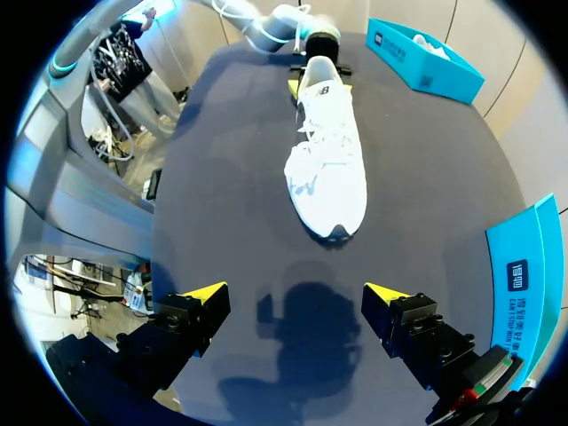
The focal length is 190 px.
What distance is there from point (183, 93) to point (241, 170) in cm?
242.4

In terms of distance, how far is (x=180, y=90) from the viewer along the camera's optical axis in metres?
1.575

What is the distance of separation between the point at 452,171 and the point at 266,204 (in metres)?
0.364

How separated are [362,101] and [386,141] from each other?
123 millimetres

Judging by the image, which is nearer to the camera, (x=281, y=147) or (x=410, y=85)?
(x=281, y=147)

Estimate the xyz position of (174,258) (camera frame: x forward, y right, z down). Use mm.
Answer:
(259, -204, 68)

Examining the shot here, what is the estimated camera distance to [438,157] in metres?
0.281

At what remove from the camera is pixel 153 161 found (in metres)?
1.364

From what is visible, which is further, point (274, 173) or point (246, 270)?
point (274, 173)

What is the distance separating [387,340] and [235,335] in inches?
8.90

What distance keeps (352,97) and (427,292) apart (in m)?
0.411

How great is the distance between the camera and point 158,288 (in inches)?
9.60

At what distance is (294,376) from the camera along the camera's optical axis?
193 millimetres

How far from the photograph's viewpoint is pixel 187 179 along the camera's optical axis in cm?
30.6

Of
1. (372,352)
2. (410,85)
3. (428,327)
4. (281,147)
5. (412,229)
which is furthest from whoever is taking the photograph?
(410,85)

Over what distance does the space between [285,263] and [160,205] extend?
27.0 centimetres

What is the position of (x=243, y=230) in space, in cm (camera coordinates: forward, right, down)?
(26.6, -7.8, 1.8)

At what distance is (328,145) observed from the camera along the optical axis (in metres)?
0.206

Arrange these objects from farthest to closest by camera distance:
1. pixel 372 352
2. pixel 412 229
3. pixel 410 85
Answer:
1. pixel 410 85
2. pixel 412 229
3. pixel 372 352

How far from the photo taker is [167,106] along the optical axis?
43.95 inches

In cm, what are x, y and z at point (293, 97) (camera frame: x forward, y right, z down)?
(35.2, -0.7, -26.8)

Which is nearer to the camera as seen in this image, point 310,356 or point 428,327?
point 428,327

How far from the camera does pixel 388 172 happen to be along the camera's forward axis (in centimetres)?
27.8
